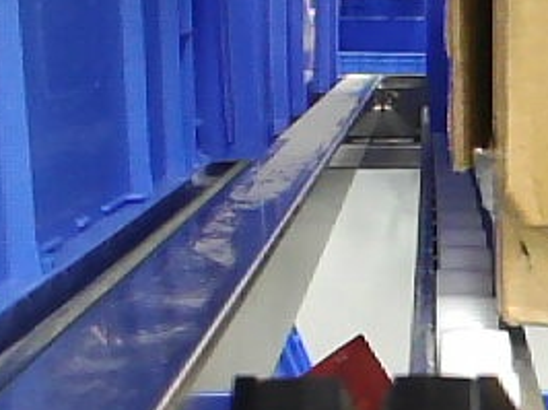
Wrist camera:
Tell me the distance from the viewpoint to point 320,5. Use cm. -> 86.3cm.
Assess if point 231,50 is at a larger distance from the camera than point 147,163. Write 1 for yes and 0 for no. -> 1
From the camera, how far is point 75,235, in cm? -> 40.7cm.
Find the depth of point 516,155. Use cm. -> 28.7cm.
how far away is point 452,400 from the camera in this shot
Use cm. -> 10.5cm.
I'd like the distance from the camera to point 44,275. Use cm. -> 35.3cm.
